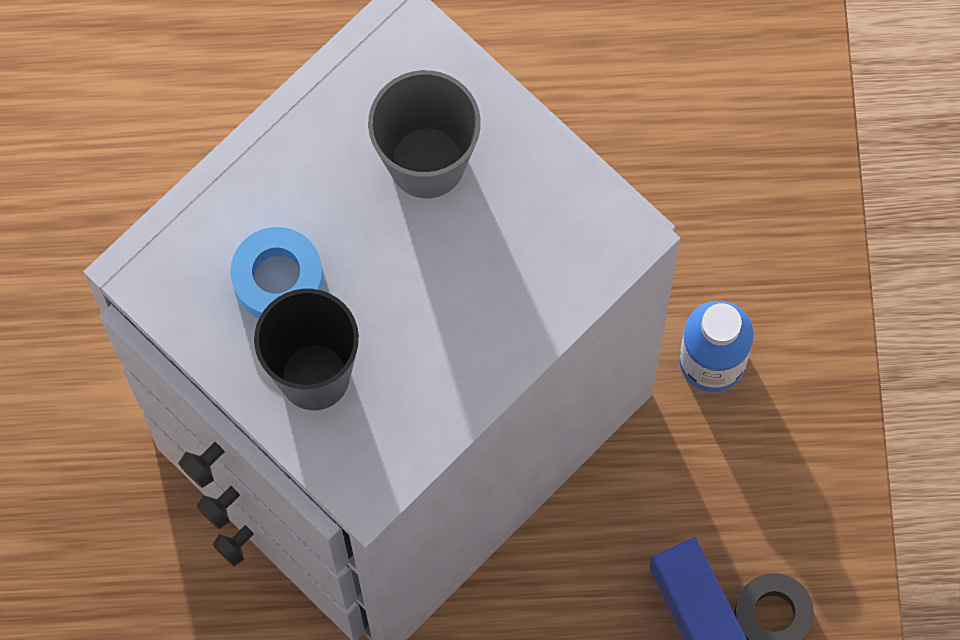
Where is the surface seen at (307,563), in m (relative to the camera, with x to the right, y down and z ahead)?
(-0.124, 0.176, 2.302)

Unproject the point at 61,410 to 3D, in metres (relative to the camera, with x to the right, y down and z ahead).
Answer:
(-0.333, 0.072, 2.539)

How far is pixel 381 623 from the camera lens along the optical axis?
2.343 meters

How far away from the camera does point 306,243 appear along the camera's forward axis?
83.46 inches

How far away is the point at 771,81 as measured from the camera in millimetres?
2611

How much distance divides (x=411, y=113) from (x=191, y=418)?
26.0cm

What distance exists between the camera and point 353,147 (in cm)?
215.8

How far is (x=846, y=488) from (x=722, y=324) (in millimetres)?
182

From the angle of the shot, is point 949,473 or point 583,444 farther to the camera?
point 949,473

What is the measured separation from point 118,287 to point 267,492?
172 mm

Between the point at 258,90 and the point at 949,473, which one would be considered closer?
the point at 258,90

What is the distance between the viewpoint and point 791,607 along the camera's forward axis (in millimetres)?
2490

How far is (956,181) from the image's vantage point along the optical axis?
326.1 centimetres

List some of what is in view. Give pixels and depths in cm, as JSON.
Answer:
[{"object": "cup", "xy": [424, 131], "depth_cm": 215.7}, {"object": "bottle", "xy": [716, 346], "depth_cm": 245.3}]

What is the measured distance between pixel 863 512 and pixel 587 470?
0.720 ft

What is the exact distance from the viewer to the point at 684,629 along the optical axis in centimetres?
245.6

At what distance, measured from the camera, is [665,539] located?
250.7 cm

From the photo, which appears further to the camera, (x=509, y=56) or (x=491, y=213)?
(x=509, y=56)
